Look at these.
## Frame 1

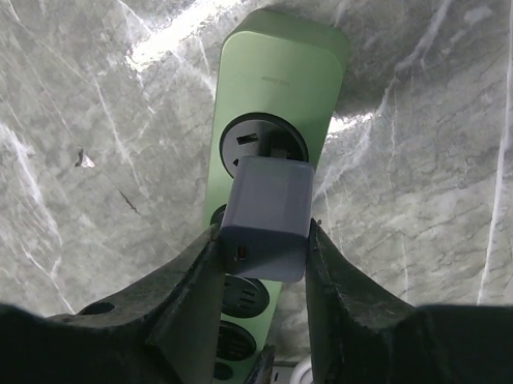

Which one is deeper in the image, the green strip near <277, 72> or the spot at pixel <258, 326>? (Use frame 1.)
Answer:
The green strip near <277, 72>
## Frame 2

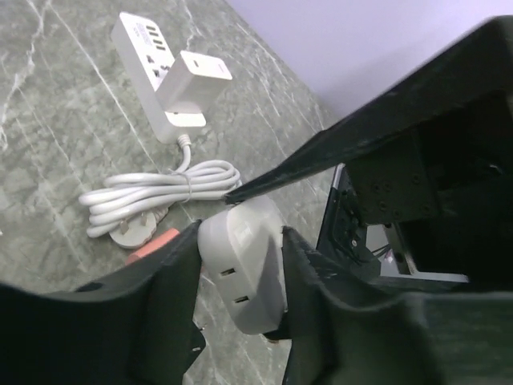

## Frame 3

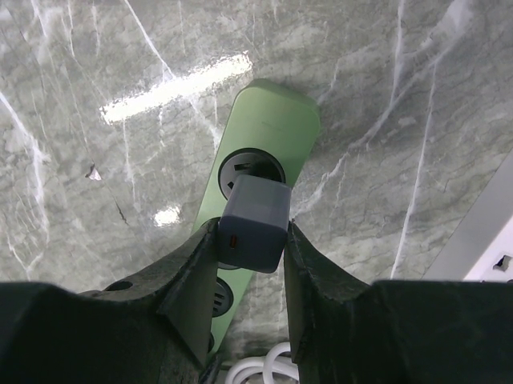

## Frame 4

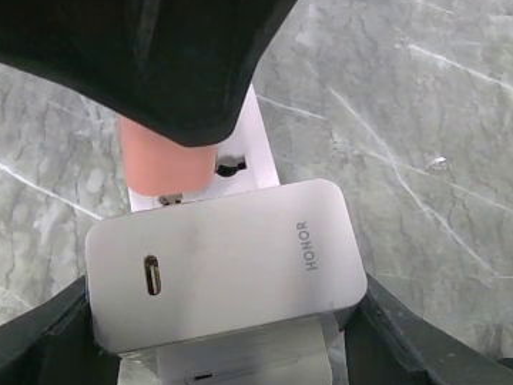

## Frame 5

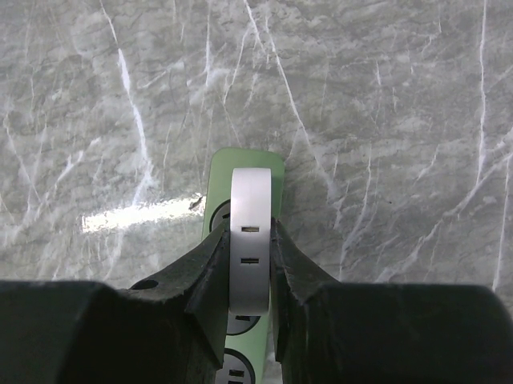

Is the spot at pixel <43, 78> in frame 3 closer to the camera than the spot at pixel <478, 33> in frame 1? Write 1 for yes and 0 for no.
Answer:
0
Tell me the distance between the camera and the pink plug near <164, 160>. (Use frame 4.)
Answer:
About 14.6cm
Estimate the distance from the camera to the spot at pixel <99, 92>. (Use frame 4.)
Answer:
About 10.6cm
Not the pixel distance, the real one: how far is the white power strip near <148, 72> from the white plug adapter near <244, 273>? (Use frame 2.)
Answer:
About 28.2cm
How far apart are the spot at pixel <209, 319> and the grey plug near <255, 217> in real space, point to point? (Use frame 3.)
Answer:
About 4.3cm
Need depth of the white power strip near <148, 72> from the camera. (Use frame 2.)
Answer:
About 32.8cm
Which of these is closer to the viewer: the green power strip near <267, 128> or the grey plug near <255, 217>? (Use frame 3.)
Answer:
The grey plug
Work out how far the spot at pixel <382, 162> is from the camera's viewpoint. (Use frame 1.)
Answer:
About 18.7cm
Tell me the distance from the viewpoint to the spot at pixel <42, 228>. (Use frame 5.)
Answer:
About 21.8cm
